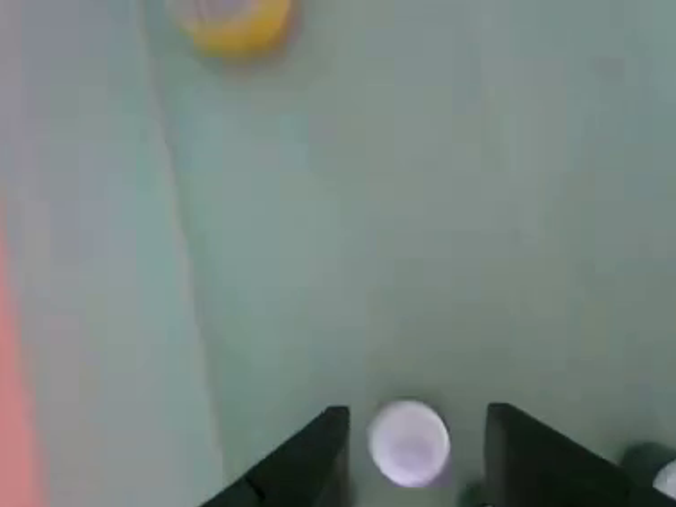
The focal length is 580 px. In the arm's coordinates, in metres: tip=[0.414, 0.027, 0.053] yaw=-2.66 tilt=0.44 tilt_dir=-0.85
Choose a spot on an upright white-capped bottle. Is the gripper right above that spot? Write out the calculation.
Upright white-capped bottle: at (411, 441)
Spot straight below the gripper: (427, 418)
Offset right in the image ≈ -0.004 m
Offset up in the image ≈ -0.006 m
Image right, in the arm's axes = (cos(yaw), sin(yaw)) = (cos(-2.66), sin(-2.66)) = (-0.886, -0.463)
Image up, in the arm's axes = (-sin(yaw), cos(yaw)) = (0.463, -0.886)
Move = offset right * image right + offset up * image up = -0.004 * (-0.886, -0.463) + (-0.006) * (0.463, -0.886) = (0.001, 0.007) m
New position = tip + move = (0.414, 0.027) + (0.001, 0.007) = (0.415, 0.034) m
Distance to move = sqrt(0.001^2 + 0.007^2) = 0.007 m
Lined up (within 0.02 m)? 0.007 < 0.02, so yes
